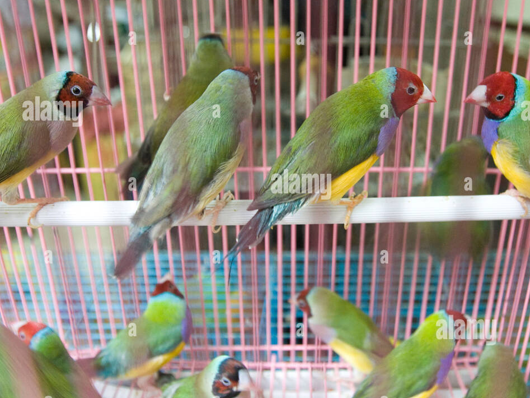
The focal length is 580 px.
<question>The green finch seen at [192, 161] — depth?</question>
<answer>I'd say 0.244 metres.</answer>
